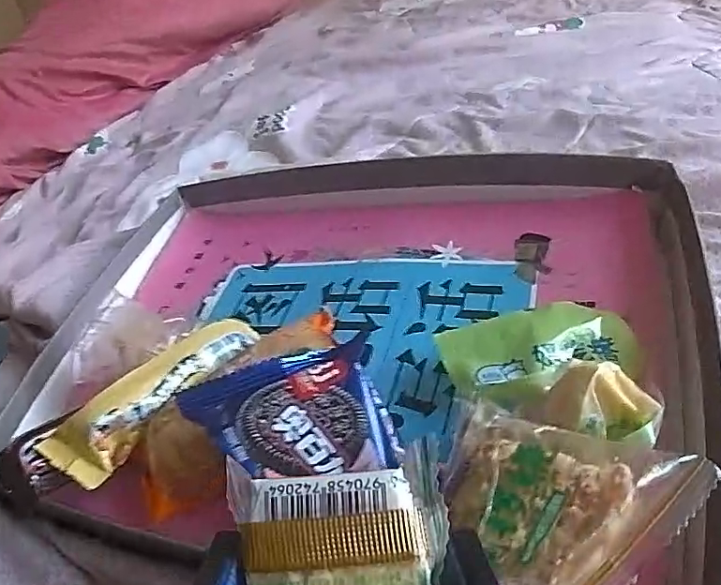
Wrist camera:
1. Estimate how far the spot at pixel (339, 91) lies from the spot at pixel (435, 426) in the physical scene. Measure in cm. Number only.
41
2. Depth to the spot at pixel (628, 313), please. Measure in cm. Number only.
22
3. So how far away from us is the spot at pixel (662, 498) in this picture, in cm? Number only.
11
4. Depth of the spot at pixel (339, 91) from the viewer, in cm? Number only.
54
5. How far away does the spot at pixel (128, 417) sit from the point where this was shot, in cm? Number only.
20
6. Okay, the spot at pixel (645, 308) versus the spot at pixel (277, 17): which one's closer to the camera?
spot at pixel (645, 308)
